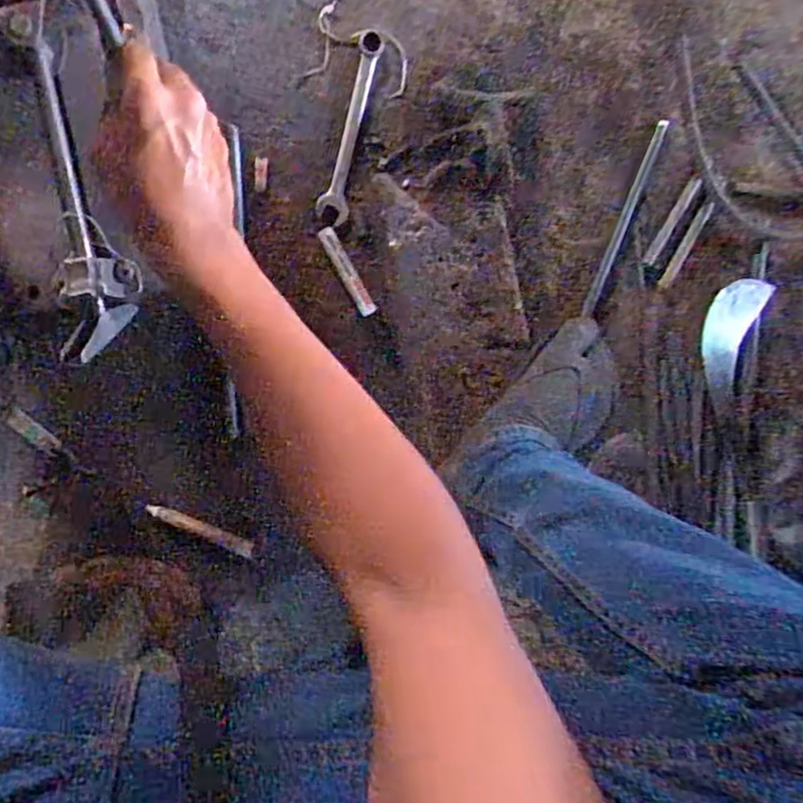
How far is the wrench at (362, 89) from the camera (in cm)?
68.7
